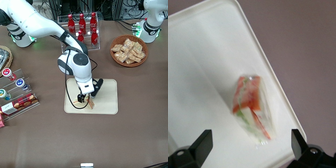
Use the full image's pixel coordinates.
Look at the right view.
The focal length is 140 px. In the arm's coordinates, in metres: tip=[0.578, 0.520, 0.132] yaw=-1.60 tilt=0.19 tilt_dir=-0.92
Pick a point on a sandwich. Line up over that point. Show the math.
Sandwich: at (251, 108)
Spot straight below the gripper: (250, 116)
Error right in the image ≈ 0.003 m
Error up in the image ≈ 0.013 m
Image right, in the arm's axes = (cos(yaw), sin(yaw)) = (cos(-1.60), sin(-1.60)) = (-0.029, -1.000)
Image up, in the arm's axes = (-sin(yaw), cos(yaw)) = (1.000, -0.029)
Move = error right × image right + error up × image up = 0.003 × (-0.029, -1.000) + 0.013 × (1.000, -0.029) = (0.013, -0.003) m
Goal = tip + move = (0.578, 0.520) + (0.013, -0.003) = (0.591, 0.517) m
Length of the move = √(0.013² + (-0.003)²) = 0.013 m
Lined up to begin with (within 0.02 m)? 0.013 < 0.02, so yes
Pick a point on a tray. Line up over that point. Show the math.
Tray: at (190, 70)
Spot straight below the gripper: (250, 116)
Error right in the image ≈ -0.116 m
Error up in the image ≈ 0.084 m
Image right, in the arm's axes = (cos(yaw), sin(yaw)) = (cos(-1.60), sin(-1.60)) = (-0.029, -1.000)
Image up, in the arm's axes = (-sin(yaw), cos(yaw)) = (1.000, -0.029)
Move = error right × image right + error up × image up = -0.116 × (-0.029, -1.000) + 0.084 × (1.000, -0.029) = (0.087, 0.114) m
Goal = tip + move = (0.578, 0.520) + (0.087, 0.114) = (0.665, 0.634) m
Length of the move = √(0.087² + 0.114²) = 0.143 m
Lined up to begin with (within 0.02 m)? 0.143 ≥ 0.02, so no
